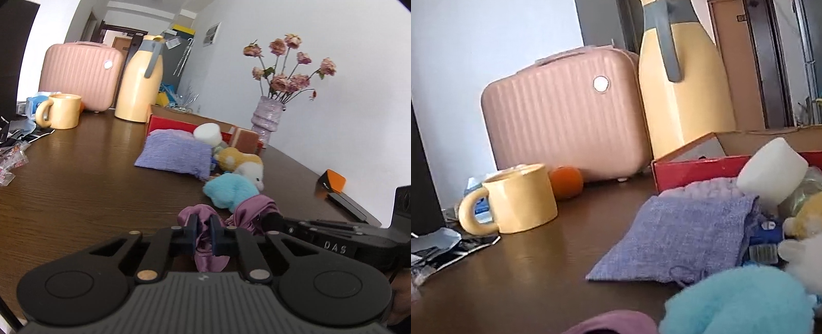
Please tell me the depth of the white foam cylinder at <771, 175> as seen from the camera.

34.2 centimeters.

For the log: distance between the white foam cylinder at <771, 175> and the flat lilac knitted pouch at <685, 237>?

8.9 centimeters.

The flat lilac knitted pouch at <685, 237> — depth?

32.6 centimeters.

